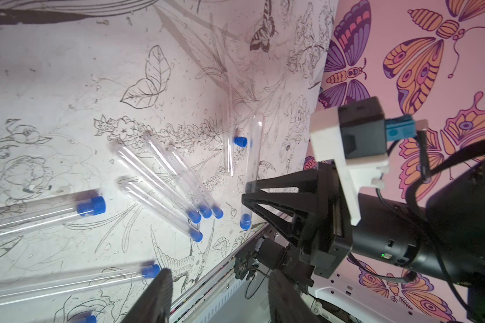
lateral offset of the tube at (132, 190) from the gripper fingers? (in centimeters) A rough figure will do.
10 centimeters to the left
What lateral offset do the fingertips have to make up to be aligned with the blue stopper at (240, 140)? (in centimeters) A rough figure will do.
3 centimeters to the right
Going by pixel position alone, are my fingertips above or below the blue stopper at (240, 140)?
below
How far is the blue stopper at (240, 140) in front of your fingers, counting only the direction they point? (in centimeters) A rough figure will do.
25 centimeters
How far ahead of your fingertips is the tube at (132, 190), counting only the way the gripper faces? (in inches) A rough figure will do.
5 inches
